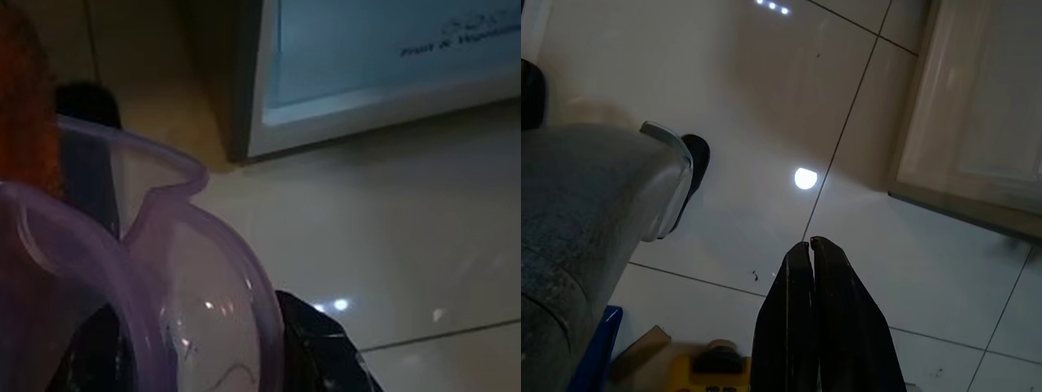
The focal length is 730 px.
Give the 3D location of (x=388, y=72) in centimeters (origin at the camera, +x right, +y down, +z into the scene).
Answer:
(13.3, -12.9, 80.5)

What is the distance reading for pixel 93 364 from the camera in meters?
0.080

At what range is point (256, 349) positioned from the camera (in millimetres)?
94

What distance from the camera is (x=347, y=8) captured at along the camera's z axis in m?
0.684

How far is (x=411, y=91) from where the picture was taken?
0.839 metres

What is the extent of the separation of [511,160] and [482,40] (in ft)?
0.538

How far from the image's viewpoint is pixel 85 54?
90.9cm

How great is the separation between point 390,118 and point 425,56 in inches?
3.56

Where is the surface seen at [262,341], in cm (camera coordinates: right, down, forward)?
(0.0, 1.9, 9.4)

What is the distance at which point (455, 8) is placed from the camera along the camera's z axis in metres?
0.743

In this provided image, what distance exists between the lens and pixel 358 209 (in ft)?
2.803

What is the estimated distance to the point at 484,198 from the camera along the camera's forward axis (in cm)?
87.5

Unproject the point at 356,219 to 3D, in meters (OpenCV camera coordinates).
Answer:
(0.107, 0.029, 0.848)

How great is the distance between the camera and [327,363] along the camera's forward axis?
0.274 ft
